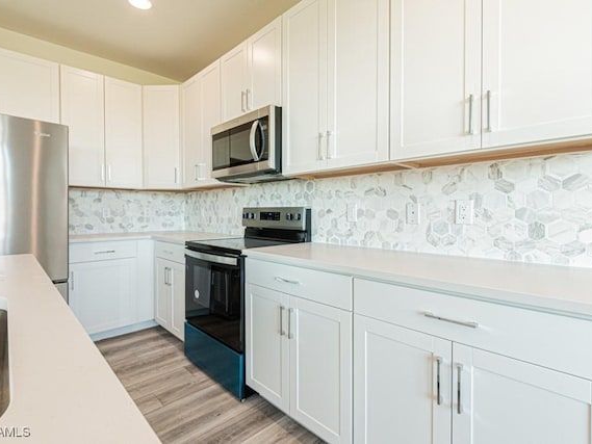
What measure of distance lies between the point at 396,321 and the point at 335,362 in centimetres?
38

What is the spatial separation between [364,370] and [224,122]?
2038mm

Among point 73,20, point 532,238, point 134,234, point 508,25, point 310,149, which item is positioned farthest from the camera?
point 134,234

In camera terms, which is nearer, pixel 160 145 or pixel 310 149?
pixel 310 149

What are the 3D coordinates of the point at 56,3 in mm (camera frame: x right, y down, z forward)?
(-1717, -1568, 2283)

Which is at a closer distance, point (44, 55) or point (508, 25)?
point (508, 25)

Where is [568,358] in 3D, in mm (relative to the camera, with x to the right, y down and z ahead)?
(711, 356, 856)

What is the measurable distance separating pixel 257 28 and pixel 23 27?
1.90 meters

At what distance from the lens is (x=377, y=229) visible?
1.88 meters

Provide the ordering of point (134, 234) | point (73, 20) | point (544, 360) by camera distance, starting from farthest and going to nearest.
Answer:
point (134, 234), point (73, 20), point (544, 360)

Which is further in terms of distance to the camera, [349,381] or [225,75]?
[225,75]

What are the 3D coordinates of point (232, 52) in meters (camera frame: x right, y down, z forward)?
(-0.48, -1.28, 2.42)

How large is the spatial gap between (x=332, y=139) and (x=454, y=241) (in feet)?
2.66

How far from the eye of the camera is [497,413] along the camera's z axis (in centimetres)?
98

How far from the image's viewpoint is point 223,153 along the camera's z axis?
7.99 ft

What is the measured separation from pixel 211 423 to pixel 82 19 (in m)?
3.00

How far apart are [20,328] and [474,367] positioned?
3.96ft

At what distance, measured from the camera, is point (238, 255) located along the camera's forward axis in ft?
6.23

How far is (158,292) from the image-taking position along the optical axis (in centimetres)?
291

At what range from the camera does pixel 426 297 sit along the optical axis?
3.68ft

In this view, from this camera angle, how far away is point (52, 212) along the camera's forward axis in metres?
2.31

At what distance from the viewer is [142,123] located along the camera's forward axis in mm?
3105

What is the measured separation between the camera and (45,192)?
2276 mm
